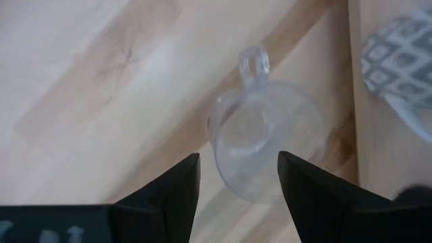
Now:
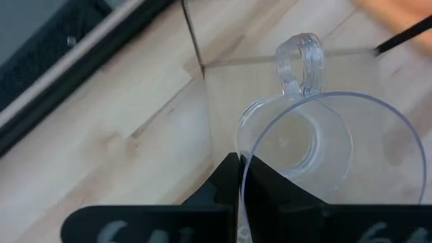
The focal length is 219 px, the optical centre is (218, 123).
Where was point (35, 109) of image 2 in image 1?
out of view
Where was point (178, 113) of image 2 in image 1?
out of view
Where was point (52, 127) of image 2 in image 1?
out of view
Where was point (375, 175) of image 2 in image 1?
out of view
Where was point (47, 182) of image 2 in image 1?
[67, 11]
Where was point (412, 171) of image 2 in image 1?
out of view
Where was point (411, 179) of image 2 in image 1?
out of view
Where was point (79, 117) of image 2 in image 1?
out of view
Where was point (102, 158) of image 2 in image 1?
out of view
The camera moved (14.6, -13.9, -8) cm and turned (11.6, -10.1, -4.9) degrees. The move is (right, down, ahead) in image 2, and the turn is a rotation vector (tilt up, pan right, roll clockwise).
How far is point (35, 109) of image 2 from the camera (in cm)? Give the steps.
Same point in image 1: out of view, so can't triangulate
Depth ≈ 27.9 cm
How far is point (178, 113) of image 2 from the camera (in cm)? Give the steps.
Same point in image 1: out of view, so can't triangulate
Depth ≈ 29.1 cm
